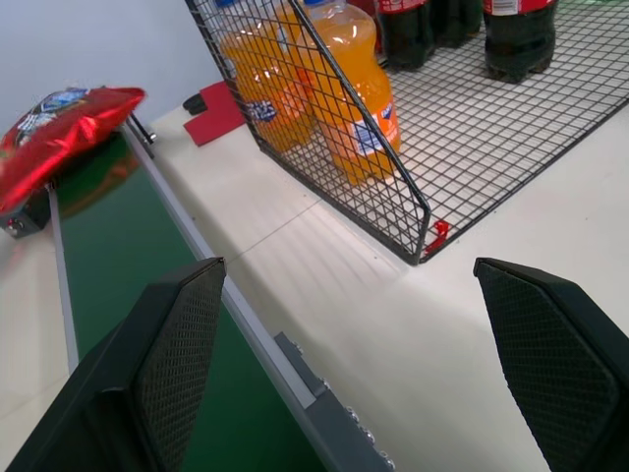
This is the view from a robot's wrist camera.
<question>Tell which is farther away: the bag or the spot at pixel [542, 18].</question>
<answer>Looks like the bag.</answer>
